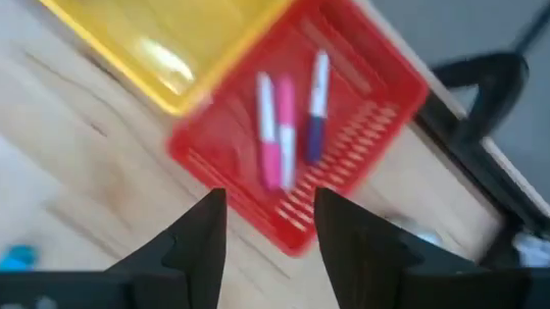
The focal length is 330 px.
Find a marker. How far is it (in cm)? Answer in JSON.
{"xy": [320, 73], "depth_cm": 26.0}
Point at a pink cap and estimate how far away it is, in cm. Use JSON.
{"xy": [284, 85], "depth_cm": 25.8}
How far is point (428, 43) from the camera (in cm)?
128.7
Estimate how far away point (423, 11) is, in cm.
128.0
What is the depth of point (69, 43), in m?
0.232
